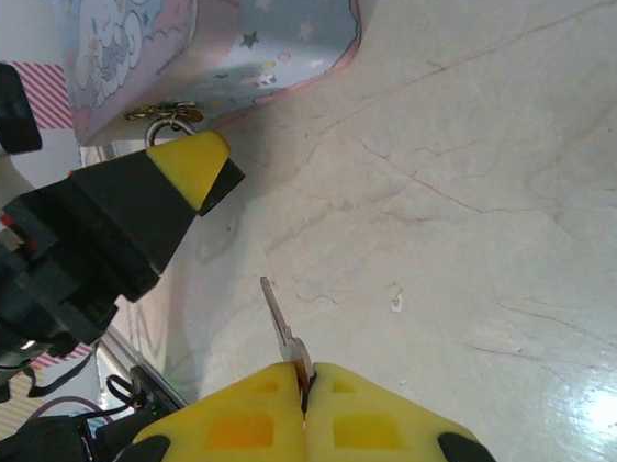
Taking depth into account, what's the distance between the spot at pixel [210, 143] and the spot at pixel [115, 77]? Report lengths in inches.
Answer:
Looks like 2.0 in.
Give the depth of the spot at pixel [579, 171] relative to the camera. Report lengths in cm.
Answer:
It's 12.3 cm away.
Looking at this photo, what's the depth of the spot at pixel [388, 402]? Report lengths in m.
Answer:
Somewhere near 0.074 m.
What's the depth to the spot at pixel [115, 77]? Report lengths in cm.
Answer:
It's about 18.1 cm away.
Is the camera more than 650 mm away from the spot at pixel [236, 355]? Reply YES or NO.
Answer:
NO
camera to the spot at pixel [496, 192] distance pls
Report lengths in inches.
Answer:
That's 5.6 in.
